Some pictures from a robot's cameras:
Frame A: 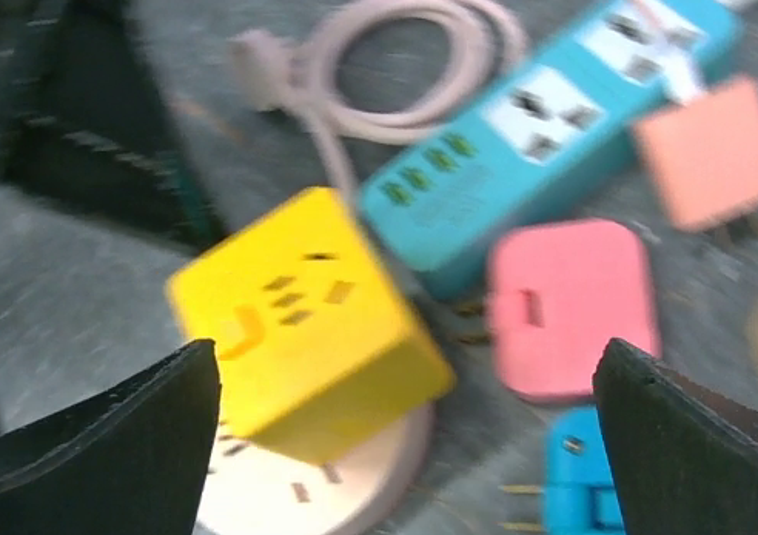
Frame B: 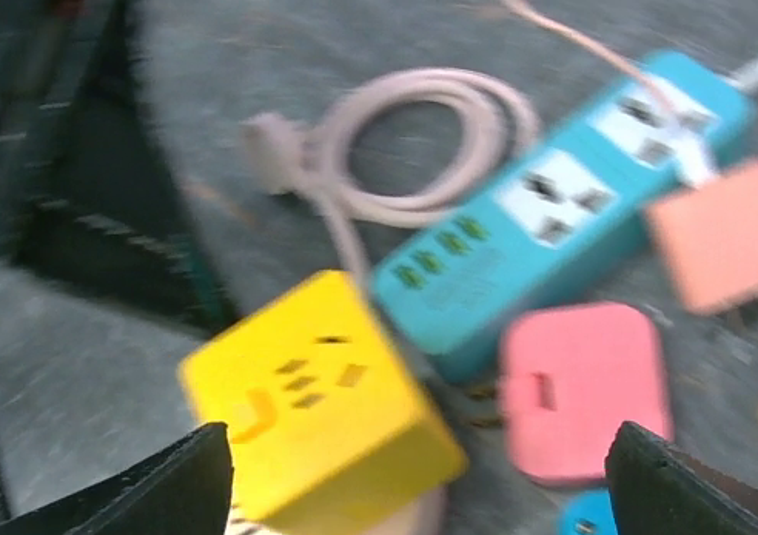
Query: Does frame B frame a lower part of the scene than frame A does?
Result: No
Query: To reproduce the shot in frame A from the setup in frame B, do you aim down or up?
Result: Down
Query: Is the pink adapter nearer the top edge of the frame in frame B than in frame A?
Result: No
